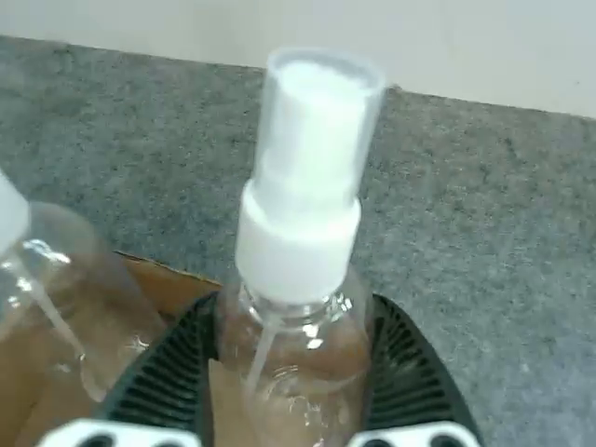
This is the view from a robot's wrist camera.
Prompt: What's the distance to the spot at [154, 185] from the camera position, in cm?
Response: That's 23.3 centimeters.

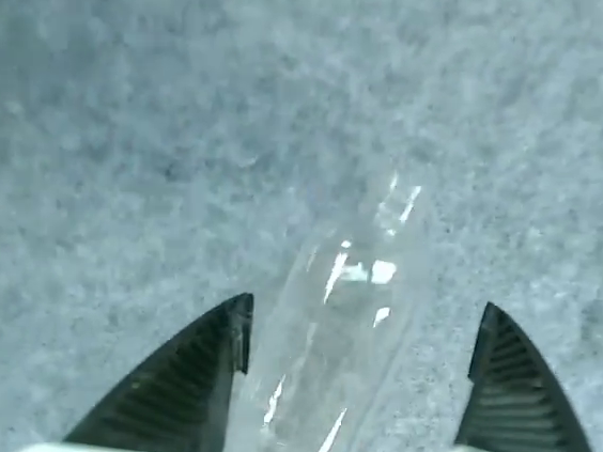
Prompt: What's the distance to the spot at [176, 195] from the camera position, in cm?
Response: That's 15.1 centimeters.

